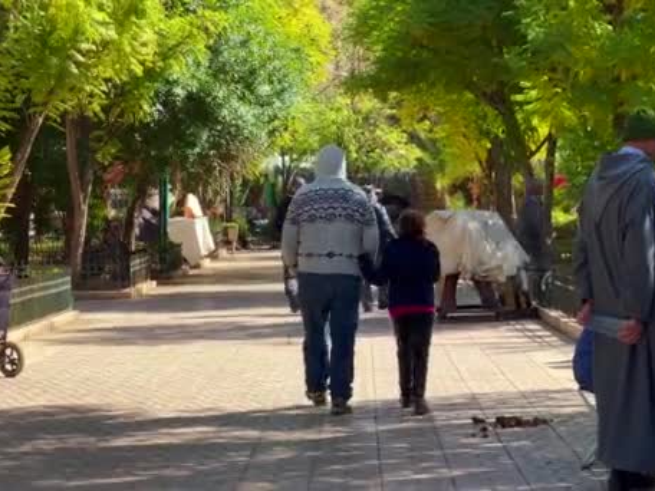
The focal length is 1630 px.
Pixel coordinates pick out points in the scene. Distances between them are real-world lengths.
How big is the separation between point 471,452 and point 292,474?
1261 millimetres

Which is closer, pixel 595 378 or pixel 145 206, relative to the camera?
pixel 595 378

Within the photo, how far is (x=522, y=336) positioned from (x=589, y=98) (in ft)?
10.2

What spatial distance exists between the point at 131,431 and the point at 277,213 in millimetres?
9083

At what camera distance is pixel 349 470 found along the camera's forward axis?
31.6ft

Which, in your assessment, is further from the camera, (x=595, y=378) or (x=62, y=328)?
(x=62, y=328)

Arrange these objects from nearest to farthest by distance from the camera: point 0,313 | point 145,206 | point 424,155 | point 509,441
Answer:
point 509,441
point 0,313
point 145,206
point 424,155

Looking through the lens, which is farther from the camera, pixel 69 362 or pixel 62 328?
pixel 62 328

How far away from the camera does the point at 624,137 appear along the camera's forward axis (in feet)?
27.0

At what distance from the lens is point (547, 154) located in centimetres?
2766

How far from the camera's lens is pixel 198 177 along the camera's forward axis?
3480cm

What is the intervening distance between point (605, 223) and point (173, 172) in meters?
26.8

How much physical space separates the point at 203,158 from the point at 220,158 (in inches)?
58.9

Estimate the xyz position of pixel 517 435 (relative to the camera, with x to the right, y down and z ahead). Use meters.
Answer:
(1.25, 1.25, 10.74)

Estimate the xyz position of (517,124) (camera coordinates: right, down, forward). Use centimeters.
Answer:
(336, -214, 2879)

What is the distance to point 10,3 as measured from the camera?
12113 millimetres

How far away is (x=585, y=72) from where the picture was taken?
730 inches

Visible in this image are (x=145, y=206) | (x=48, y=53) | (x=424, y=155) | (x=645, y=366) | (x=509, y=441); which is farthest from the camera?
(x=424, y=155)

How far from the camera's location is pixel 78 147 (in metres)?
30.3

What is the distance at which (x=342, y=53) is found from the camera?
51519mm

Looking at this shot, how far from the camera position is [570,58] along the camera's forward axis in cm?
1821

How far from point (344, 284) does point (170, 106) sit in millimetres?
19275

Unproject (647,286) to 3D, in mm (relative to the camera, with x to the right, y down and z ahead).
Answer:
(1489, 191, 7609)
